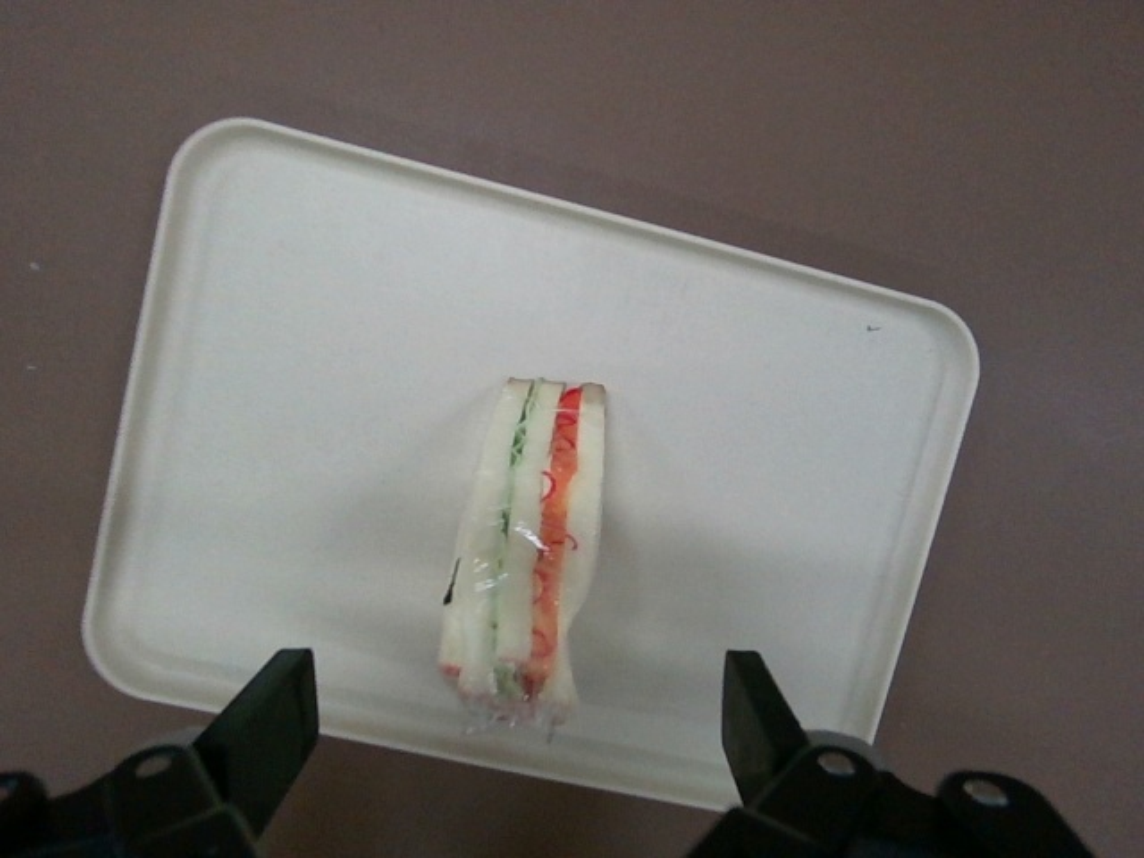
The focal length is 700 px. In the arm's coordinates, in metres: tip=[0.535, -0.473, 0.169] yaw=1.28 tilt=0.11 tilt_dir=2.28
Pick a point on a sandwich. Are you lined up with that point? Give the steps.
Sandwich: pixel (526, 546)
Going straight down, the gripper lands at: (527, 568)
Error right in the image ≈ -0.001 m
Error up in the image ≈ 0.006 m
Image right, in the arm's axes = (cos(yaw), sin(yaw)) = (cos(1.28), sin(1.28)) = (0.287, 0.958)
Image up, in the arm's axes = (-sin(yaw), cos(yaw)) = (-0.958, 0.287)
Move = error right × image right + error up × image up = -0.001 × (0.287, 0.958) + 0.006 × (-0.958, 0.287) = (-0.006, 0.001) m
Goal = tip + move = (0.535, -0.473) + (-0.006, 0.001) = (0.529, -0.472) m
Distance to move = √((-0.006)² + 0.001²) = 0.006 m
Lined up (within 0.02 m)? 0.006 < 0.02, so yes
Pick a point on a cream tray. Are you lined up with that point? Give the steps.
Cream tray: pixel (285, 360)
Going straight down, the gripper lands at: (527, 568)
Error right in the image ≈ -0.109 m
Error up in the image ≈ 0.079 m
Image right, in the arm's axes = (cos(yaw), sin(yaw)) = (cos(1.28), sin(1.28)) = (0.287, 0.958)
Image up, in the arm's axes = (-sin(yaw), cos(yaw)) = (-0.958, 0.287)
Move = error right × image right + error up × image up = -0.109 × (0.287, 0.958) + 0.079 × (-0.958, 0.287) = (-0.107, -0.082) m
Goal = tip + move = (0.535, -0.473) + (-0.107, -0.082) = (0.428, -0.555) m
Distance to move = √((-0.107)² + (-0.082)²) = 0.135 m
Lined up (within 0.02 m)? 0.135 ≥ 0.02, so no
